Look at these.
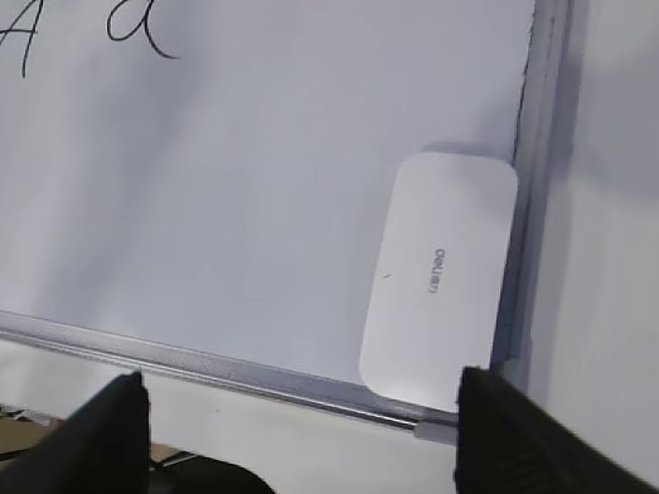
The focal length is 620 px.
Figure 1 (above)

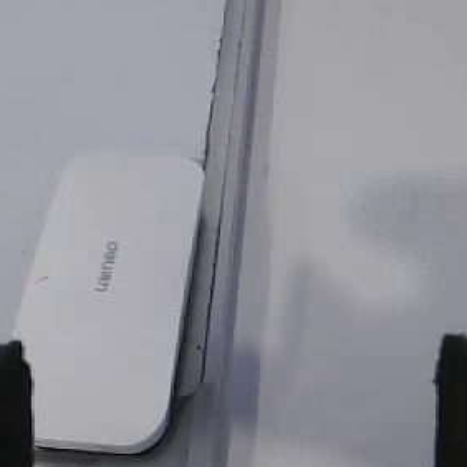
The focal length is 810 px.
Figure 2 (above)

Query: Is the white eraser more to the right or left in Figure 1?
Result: right
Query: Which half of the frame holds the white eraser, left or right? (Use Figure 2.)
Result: left
